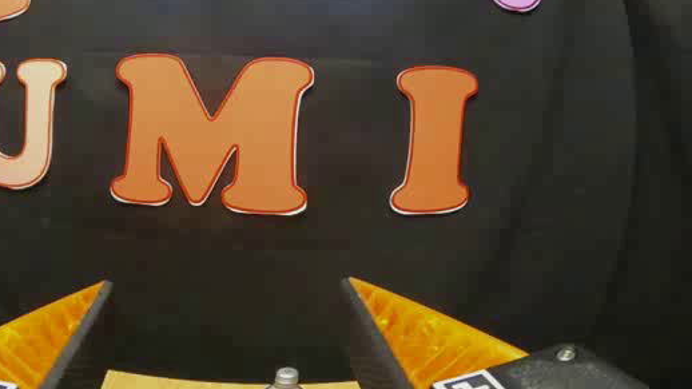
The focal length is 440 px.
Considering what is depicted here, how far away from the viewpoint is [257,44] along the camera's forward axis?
716 millimetres

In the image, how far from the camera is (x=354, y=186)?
78.0 cm

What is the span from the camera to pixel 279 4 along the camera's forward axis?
712 millimetres

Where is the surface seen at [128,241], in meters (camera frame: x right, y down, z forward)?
(-0.388, 0.113, 0.733)

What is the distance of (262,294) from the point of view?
0.782m

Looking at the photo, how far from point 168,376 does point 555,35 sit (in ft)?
3.684

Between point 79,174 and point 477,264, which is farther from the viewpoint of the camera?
point 477,264

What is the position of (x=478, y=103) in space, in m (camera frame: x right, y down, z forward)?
(0.261, -0.184, 0.800)

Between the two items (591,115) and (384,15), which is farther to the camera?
(591,115)

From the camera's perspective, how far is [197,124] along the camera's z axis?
2.349 ft

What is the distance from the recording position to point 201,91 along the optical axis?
0.710 m

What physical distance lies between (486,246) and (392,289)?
208 millimetres

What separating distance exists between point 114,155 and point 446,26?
686 mm

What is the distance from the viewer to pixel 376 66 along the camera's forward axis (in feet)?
2.480

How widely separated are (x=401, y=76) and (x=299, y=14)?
0.227m

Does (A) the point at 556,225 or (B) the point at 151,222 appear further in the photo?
(A) the point at 556,225

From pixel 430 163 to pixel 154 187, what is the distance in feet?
1.643

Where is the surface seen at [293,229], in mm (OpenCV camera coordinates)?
(-90, 71, 773)

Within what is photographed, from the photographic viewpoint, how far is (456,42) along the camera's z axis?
0.777 meters

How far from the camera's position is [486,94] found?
0.801m

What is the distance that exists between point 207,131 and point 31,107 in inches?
14.41
